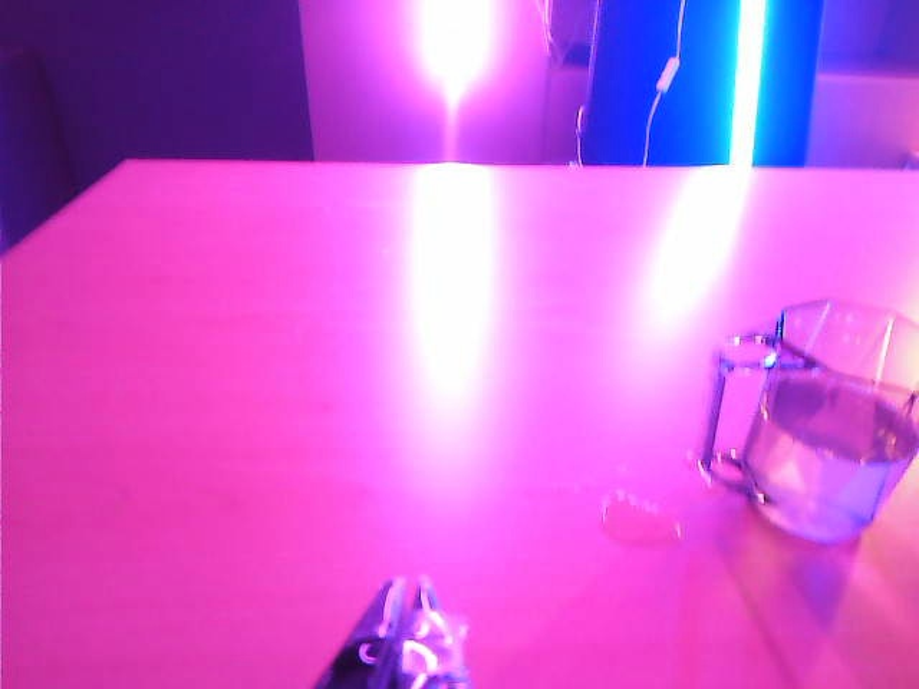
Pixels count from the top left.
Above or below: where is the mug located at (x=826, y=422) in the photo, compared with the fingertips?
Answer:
above
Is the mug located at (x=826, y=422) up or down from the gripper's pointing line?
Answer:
down
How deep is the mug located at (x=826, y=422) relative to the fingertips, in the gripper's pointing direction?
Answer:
18.0cm
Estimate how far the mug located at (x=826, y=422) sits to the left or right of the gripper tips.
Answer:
16.8cm right
